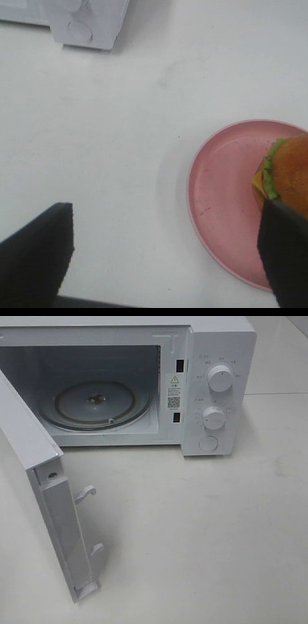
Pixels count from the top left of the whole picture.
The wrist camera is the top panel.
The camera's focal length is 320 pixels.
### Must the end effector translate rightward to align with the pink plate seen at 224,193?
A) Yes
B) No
A

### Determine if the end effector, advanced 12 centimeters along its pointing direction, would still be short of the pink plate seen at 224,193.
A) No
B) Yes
B

